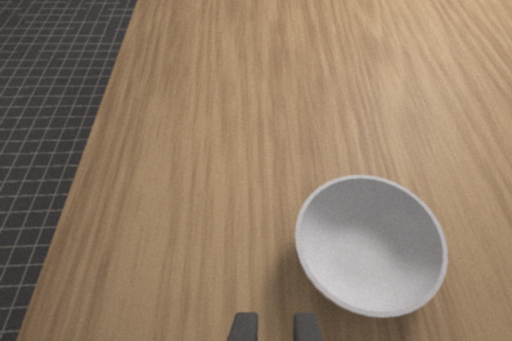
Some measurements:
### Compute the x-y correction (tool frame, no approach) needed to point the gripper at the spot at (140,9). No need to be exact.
17 cm to the left, 21 cm up.

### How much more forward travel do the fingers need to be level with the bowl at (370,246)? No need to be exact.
12 cm.

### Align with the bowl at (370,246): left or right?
Right.

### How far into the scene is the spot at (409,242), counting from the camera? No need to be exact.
22 cm.

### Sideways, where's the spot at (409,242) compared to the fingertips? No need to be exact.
10 cm to the right.

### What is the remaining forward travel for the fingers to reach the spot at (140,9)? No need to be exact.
34 cm.

